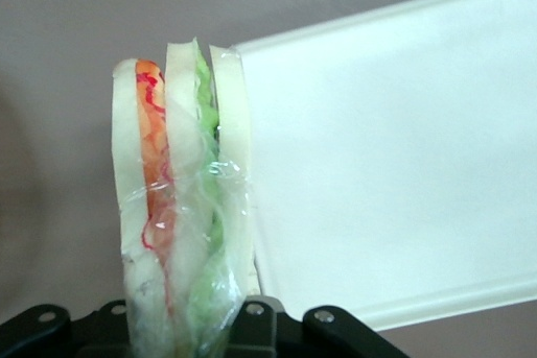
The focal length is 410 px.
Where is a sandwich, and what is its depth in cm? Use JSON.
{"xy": [180, 205], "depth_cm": 10.9}
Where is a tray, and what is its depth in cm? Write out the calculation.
Location: (394, 173)
Opposite edges: (399, 5), (427, 320)
Apparent span = √((427 − 399)² + (320 − 5)²) = 316 px
Actual span ≈ 27.1 cm
Distance from the camera = focal length × actual span ÷ apparent span = 410 × 27.1 ÷ 316 = 35.2 cm
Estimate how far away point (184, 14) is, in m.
0.32
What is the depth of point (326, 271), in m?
0.35
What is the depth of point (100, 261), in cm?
36.0
